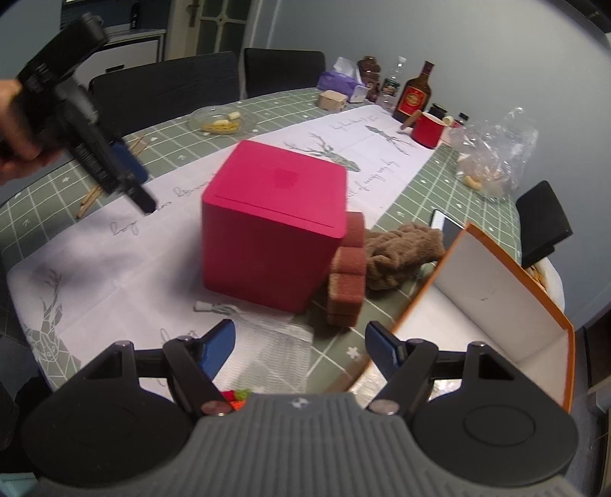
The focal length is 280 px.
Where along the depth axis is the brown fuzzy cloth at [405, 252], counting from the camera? 0.306 m
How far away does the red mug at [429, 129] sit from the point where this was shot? 0.723 m
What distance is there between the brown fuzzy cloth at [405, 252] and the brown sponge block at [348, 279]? 0.091 m
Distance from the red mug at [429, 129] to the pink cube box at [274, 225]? 0.735 m
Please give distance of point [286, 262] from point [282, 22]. 1.345 m
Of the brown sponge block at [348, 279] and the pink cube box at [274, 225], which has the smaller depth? the pink cube box
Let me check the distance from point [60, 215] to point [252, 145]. 0.294 m
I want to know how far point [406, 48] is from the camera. 0.816 m
